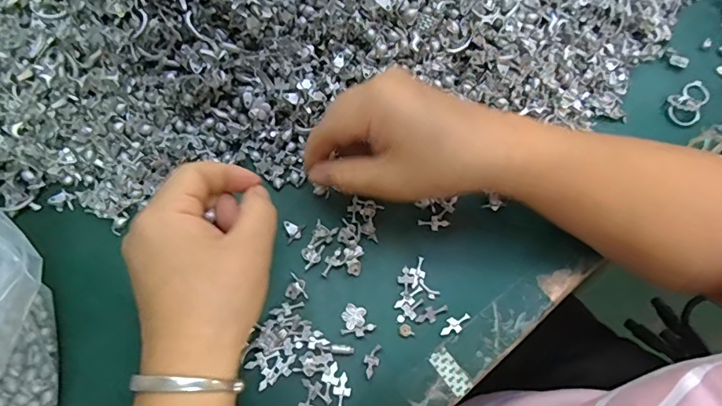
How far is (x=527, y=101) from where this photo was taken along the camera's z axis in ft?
1.087

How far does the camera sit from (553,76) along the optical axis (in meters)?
0.332

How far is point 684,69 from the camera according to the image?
0.370 m

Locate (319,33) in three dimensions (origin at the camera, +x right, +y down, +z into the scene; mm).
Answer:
(-28, -113, 305)

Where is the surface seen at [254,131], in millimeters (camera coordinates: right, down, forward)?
(-75, -51, 324)

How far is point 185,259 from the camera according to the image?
211mm

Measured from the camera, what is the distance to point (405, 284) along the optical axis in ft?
0.968

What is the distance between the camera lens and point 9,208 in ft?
0.978

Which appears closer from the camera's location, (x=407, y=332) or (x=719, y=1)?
(x=407, y=332)

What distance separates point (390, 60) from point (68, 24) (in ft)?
0.652

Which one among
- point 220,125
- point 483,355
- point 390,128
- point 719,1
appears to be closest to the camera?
point 390,128

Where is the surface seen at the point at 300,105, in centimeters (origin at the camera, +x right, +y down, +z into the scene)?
(-4.1, -6.6, 31.0)

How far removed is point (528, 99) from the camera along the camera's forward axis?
1.085 ft

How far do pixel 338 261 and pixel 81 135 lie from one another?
7.30 inches

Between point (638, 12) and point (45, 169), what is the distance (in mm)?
443

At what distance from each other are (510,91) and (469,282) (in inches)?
5.34

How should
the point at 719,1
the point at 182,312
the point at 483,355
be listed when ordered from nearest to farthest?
1. the point at 182,312
2. the point at 483,355
3. the point at 719,1

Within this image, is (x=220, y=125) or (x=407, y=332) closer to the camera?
(x=407, y=332)

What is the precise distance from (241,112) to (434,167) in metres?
0.151

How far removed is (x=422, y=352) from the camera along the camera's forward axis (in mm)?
282

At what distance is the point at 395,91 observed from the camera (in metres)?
0.241

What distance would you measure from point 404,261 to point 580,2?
22.4 centimetres
